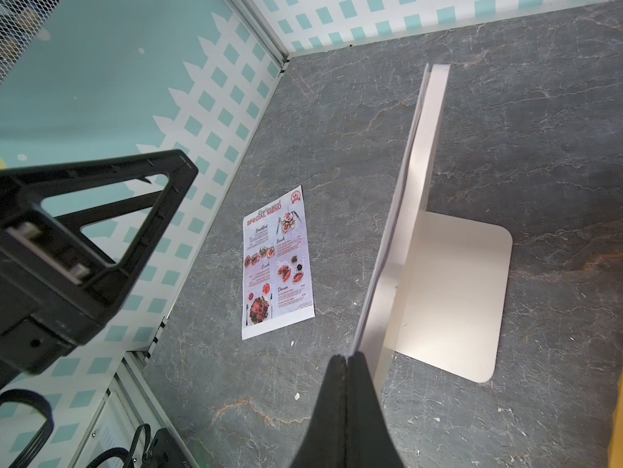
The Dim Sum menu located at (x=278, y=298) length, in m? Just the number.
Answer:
0.205
